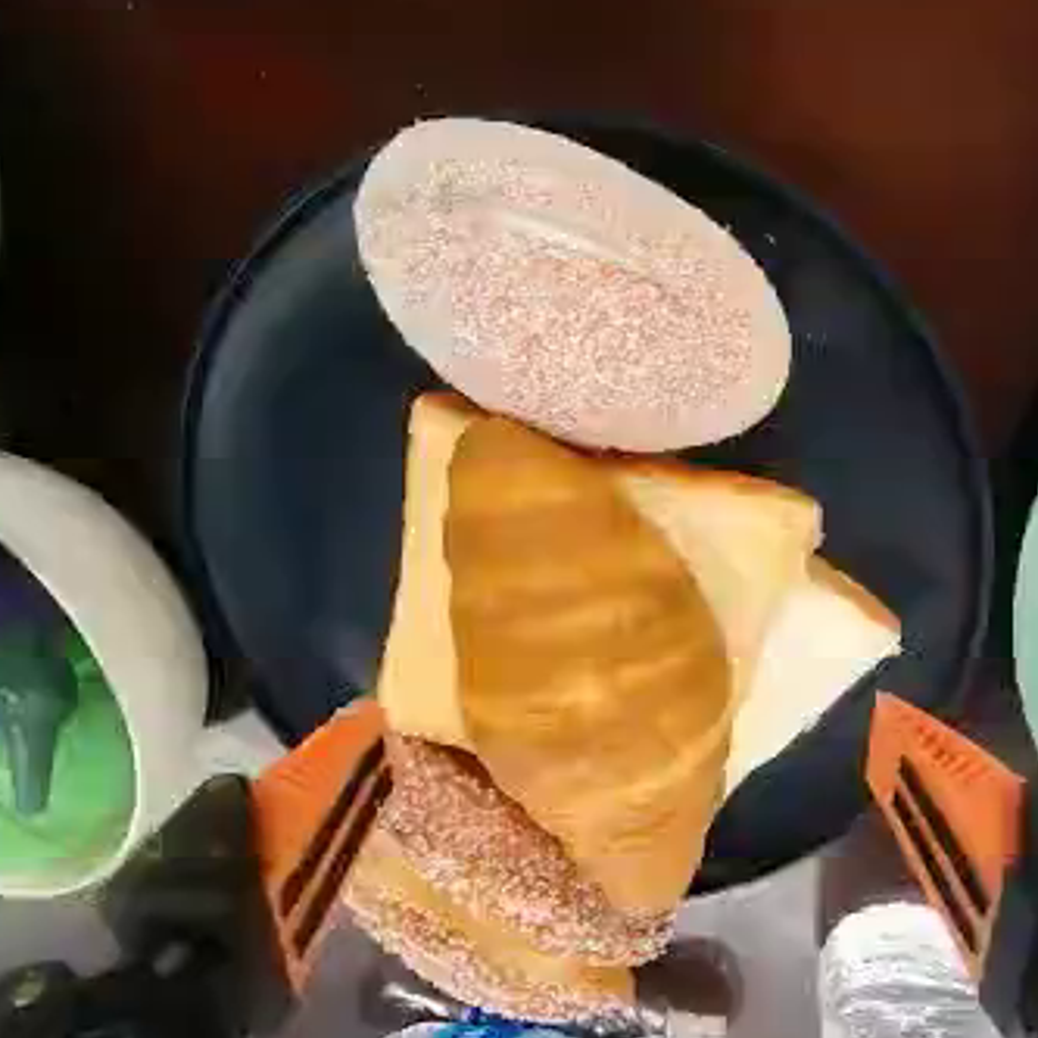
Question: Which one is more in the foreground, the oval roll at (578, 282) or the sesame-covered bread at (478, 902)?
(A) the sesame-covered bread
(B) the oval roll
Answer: B

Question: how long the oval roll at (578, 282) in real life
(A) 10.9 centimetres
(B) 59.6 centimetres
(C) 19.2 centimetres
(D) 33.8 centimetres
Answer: A

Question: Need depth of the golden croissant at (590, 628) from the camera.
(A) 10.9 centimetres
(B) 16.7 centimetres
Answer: B

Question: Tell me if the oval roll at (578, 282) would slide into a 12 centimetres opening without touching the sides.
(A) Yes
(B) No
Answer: A

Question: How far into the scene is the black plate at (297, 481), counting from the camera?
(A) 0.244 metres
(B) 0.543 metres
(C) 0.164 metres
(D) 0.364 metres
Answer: A

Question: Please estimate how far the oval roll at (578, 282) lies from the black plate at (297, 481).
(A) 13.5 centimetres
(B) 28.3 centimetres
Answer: A

